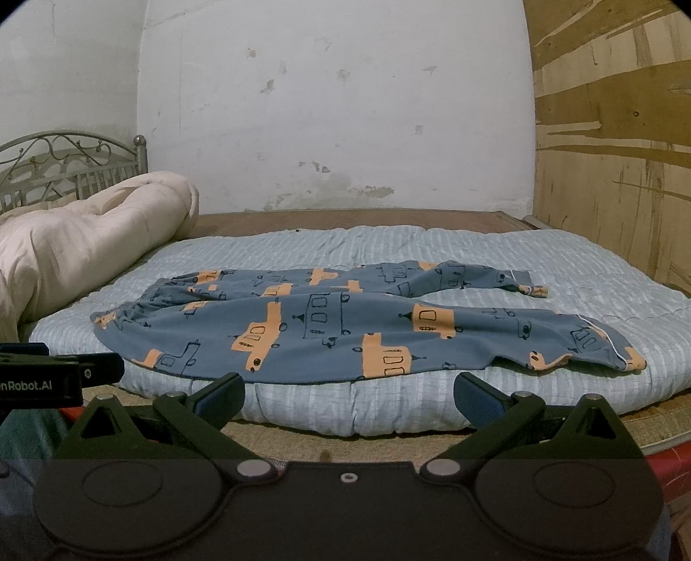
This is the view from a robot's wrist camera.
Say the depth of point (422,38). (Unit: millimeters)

about 1216mm

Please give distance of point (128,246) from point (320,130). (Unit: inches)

about 46.1in

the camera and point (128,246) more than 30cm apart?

yes

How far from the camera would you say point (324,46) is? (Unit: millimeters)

about 1300mm

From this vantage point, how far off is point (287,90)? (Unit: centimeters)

about 142.4cm

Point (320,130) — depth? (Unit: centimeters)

about 149.4cm

